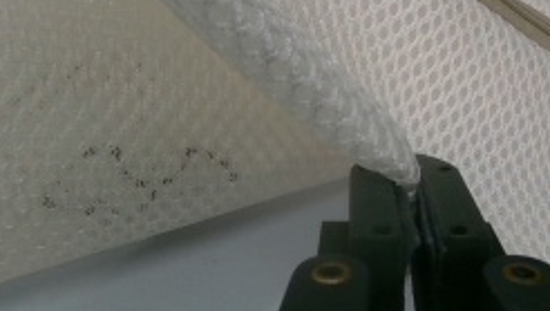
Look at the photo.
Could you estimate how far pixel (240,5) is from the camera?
Estimated at 8.3 cm.

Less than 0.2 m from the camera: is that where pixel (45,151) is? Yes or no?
yes

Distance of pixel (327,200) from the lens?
Roughly 16.1 cm from the viewpoint.

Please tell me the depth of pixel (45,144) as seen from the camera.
It's about 12.5 cm away.

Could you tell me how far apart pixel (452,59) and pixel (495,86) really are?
Best guess: 1.8 cm.

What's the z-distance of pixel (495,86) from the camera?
The camera is 15.2 cm from pixel (495,86).

